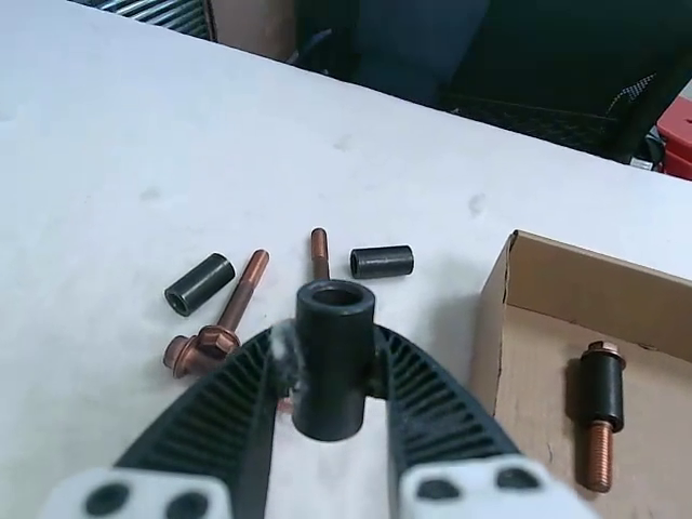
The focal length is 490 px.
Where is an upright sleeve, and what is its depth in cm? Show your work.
Position in the image: (330, 372)
Opposite edges: (333, 280), (333, 441)
Apparent size = 441 − 280 = 161 px
True size ≈ 4.1 cm
Distance = focal length × true size / apparent size = 490 × 4.1 / 161 = 12.5 cm
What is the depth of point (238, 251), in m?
0.306
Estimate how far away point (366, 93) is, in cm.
49.8
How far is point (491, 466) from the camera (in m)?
0.080
